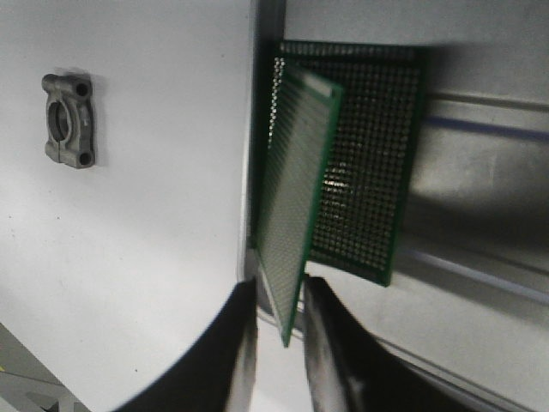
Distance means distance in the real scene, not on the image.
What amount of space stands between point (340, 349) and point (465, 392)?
87mm

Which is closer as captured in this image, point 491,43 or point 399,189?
point 491,43

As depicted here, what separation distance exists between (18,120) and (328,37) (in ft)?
0.888

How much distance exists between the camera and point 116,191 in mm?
253

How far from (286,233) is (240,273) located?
0.203ft

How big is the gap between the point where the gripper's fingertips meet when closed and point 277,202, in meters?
0.041

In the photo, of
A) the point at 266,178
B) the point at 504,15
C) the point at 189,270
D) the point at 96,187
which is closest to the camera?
the point at 504,15

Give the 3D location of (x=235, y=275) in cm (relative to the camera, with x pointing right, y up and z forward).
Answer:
(-1.7, -3.8, 20.2)

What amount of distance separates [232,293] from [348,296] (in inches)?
2.74

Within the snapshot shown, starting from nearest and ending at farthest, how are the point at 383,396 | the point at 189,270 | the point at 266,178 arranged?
the point at 383,396, the point at 266,178, the point at 189,270

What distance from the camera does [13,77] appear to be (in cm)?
30.9

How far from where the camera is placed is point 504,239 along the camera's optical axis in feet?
0.403

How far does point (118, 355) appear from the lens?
29.1 centimetres

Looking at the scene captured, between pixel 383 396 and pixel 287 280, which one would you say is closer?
pixel 383 396

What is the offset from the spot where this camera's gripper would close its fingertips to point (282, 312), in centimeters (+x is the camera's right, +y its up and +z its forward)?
(0.0, -0.2, 0.8)

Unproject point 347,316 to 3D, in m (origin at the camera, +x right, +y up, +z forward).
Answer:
(0.016, -0.026, 0.091)

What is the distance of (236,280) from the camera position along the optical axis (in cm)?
20.2

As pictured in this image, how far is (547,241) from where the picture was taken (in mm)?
116

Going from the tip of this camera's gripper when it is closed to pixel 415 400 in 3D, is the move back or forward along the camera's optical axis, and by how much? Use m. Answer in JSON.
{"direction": "back", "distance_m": 0.054}

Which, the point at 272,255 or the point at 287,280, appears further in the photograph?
the point at 272,255

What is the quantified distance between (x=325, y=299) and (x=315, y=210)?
0.073 feet

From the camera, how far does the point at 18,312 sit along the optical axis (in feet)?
1.323

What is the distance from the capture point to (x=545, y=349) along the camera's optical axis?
12.2 centimetres

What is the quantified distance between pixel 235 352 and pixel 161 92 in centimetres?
16.0

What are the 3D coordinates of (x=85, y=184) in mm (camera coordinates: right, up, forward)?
(-120, 7, 274)

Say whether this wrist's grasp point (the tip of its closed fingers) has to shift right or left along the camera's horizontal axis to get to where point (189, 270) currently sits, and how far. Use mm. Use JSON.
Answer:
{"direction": "left", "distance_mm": 47}

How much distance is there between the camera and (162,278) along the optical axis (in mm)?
240
